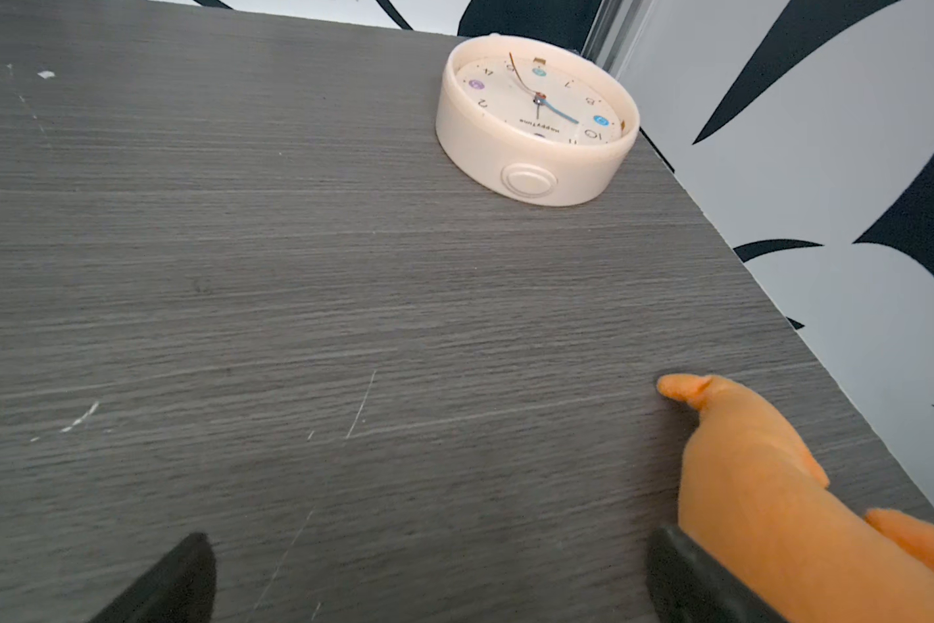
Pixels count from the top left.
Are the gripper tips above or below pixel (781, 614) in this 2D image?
above

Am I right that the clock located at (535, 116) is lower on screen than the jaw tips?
no

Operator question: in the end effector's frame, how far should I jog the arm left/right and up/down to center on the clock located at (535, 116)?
5 centimetres to the right and 6 centimetres up

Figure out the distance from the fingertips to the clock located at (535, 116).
22 centimetres

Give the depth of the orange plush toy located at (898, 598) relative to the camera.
10 centimetres

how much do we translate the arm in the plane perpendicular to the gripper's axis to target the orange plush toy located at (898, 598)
10 centimetres to the right; 1 centimetre down

